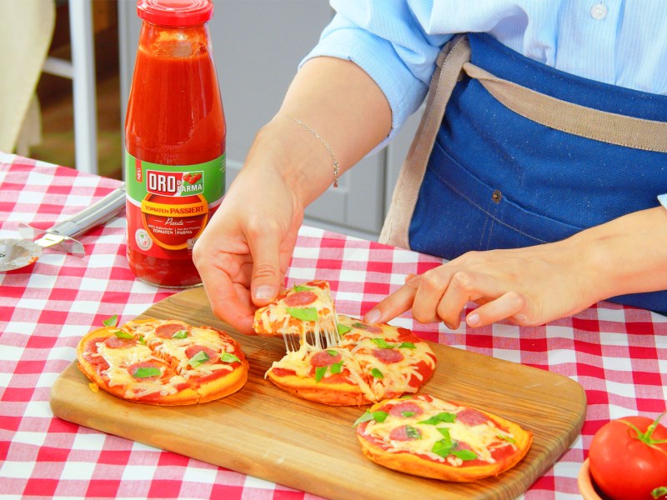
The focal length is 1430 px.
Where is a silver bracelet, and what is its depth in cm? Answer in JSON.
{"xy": [323, 143], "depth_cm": 116.5}
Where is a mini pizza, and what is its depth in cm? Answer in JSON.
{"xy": [440, 438], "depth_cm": 94.0}
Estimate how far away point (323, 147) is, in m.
1.165
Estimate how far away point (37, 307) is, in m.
1.103
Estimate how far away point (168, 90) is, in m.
1.067
